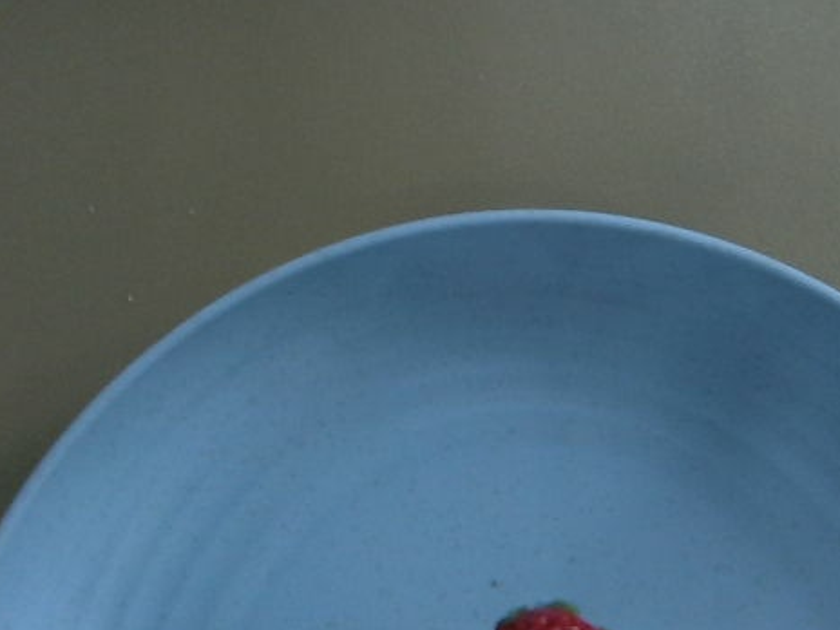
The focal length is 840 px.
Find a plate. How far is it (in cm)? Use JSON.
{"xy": [462, 419], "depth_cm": 18.1}
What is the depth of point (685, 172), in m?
0.194
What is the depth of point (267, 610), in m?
0.177
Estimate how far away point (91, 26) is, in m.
0.205
